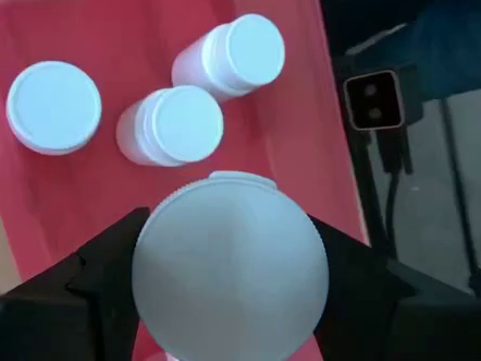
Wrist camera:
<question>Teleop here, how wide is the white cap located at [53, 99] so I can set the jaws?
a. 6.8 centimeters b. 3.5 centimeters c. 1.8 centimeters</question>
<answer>b</answer>
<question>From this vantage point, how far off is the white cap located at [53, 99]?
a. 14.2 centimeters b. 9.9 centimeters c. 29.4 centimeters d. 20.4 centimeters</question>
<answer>a</answer>
